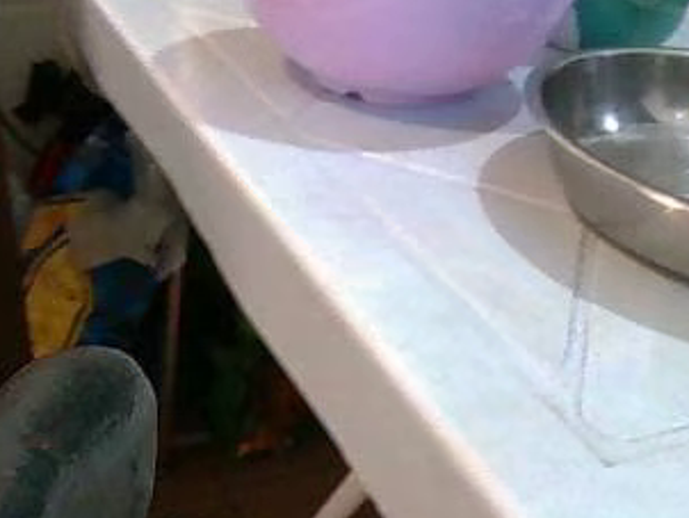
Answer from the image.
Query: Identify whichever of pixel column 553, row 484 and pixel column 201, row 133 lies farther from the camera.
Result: pixel column 201, row 133
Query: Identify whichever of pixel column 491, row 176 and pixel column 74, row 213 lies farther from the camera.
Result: pixel column 74, row 213
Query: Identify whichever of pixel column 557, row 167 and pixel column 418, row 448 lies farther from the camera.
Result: pixel column 557, row 167
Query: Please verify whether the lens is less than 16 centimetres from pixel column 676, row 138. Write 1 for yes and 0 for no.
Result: 0
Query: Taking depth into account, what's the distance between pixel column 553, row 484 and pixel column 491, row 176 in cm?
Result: 15.1
